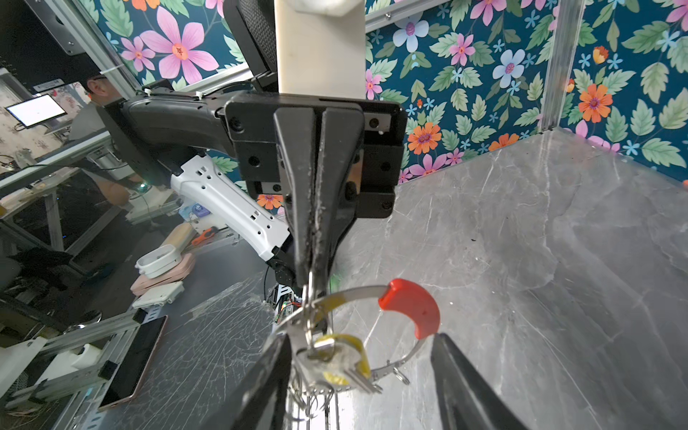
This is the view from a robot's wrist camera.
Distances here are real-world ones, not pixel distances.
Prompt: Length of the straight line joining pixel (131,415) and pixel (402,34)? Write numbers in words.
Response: Ninety-two centimetres

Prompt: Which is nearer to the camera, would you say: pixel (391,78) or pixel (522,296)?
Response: Pixel (522,296)

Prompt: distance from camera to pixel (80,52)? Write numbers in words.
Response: Fifty-six centimetres

